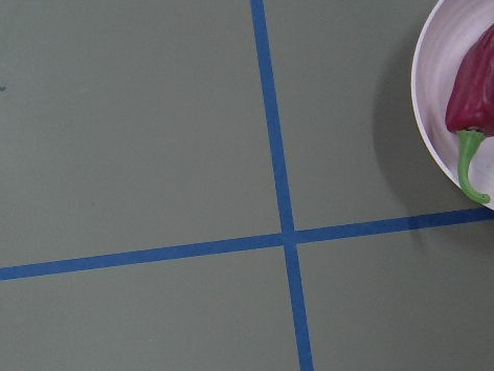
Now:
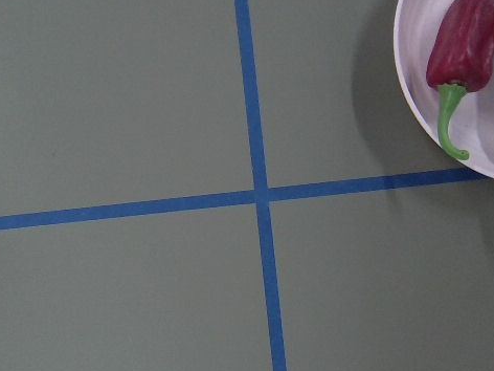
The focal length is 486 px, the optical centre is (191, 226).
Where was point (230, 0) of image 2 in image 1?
[254, 56]
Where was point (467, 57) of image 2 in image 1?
[483, 104]
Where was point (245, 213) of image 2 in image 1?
[274, 255]
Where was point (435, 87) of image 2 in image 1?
[455, 132]
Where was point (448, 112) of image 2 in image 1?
[468, 157]
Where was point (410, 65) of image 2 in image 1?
[430, 111]
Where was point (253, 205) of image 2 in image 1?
[281, 248]
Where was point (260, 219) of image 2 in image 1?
[288, 261]
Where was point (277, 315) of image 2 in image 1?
[308, 354]
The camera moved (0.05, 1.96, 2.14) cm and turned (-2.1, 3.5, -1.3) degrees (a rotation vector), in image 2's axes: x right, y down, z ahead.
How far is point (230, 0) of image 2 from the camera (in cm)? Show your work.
Match in image 1: (254, 56)
Lens distortion: small
Corrected for the turn = (254, 56) rotated by (2.1, -3.5, 1.3) degrees = (229, 38)
Shift in y = 38 - 0 = 38 px
Pixels from centre = 38 - 226 = -188 px
Depth = (focal length * move down - pixels from centre * move ahead) / shift = (486 * 1.96 - (-188) * 2.14) / 38 = (952.56 - (-402.32)) / 38 = 1354.88 / 38 = 35.7 cm
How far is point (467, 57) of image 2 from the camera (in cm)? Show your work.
Match in image 1: (483, 104)
Lens distortion: small
Corrected for the turn = (483, 104) rotated by (2.1, -3.5, 1.3) degrees = (449, 96)
Shift in y = 96 - 57 = 39 px
Pixels from centre = 96 - 226 = -130 px
Depth = (focal length * move down - pixels from centre * move ahead) / shift = (486 * 1.96 - (-130) * 2.14) / 39 = (952.56 - (-278.2)) / 39 = 1230.76 / 39 = 31.6 cm
